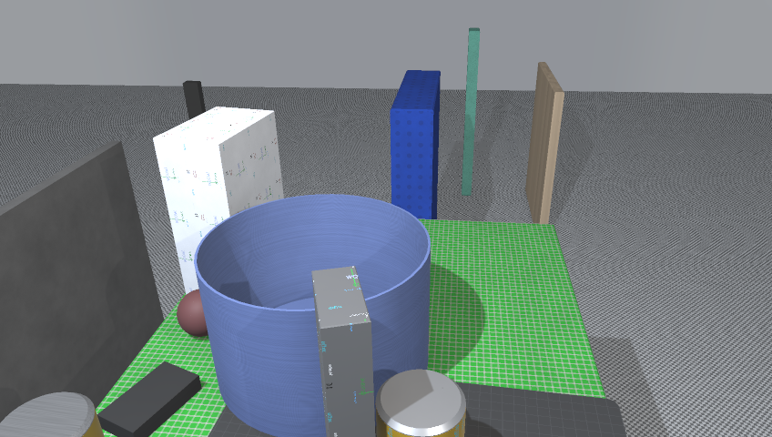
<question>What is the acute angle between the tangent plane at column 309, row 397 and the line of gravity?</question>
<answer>approx. 0°</answer>
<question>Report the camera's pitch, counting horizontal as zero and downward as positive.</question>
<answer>approx. 27°</answer>
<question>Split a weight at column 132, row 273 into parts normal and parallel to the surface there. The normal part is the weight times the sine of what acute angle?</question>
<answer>approx. 0°</answer>
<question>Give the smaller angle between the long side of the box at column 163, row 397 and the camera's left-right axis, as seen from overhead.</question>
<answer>approx. 63°</answer>
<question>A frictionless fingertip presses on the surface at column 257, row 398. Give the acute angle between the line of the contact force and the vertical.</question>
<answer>approx. 90°</answer>
